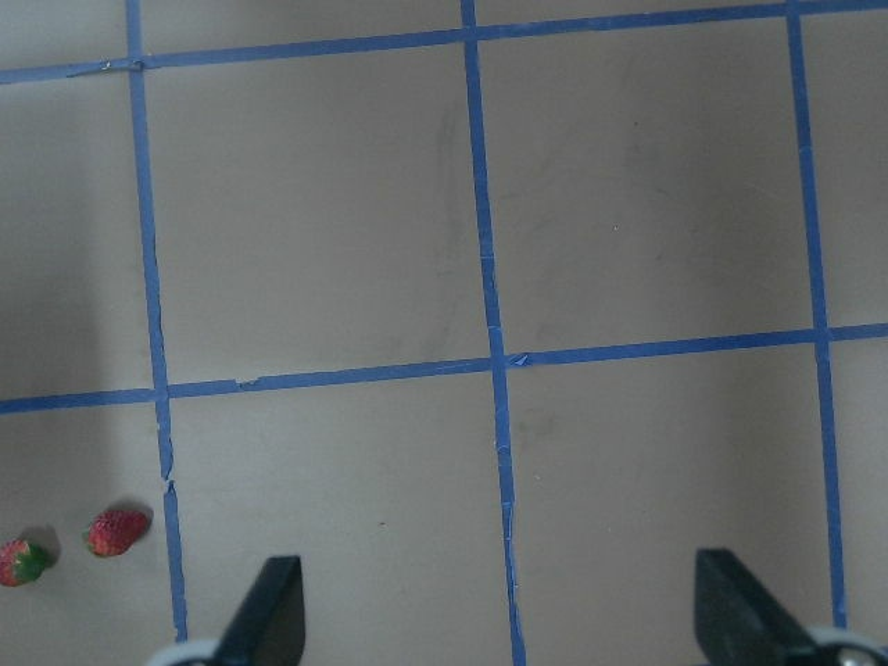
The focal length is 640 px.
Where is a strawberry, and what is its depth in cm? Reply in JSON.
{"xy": [115, 527], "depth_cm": 44.0}
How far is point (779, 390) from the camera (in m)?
0.47
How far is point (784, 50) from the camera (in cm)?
46.1
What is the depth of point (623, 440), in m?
0.47
